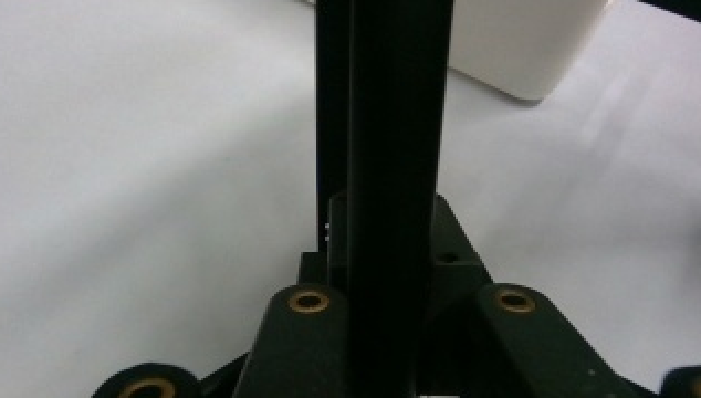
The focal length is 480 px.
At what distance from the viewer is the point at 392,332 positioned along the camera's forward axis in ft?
0.246

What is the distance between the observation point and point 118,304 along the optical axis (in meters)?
0.183

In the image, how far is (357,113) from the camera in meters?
0.066

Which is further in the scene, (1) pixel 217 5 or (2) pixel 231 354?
(1) pixel 217 5

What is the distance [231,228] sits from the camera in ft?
0.705

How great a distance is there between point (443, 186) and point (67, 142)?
192mm

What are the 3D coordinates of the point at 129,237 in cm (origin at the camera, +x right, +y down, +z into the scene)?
(-9.5, 1.7, 20.4)

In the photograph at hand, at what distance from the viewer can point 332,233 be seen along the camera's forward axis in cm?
9.7

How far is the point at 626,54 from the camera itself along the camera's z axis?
0.376 m

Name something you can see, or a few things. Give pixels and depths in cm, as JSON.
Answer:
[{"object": "case", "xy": [390, 111], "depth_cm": 6.4}]

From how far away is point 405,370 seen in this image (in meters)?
0.078

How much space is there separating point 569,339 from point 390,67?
0.144 ft

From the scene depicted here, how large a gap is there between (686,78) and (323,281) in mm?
388

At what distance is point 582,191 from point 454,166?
0.071 meters

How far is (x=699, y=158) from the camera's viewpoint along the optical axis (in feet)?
0.980

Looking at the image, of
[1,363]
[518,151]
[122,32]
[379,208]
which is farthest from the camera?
[122,32]

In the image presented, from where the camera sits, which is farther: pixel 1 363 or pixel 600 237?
pixel 600 237

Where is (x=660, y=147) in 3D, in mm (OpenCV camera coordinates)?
(192, -32, 301)
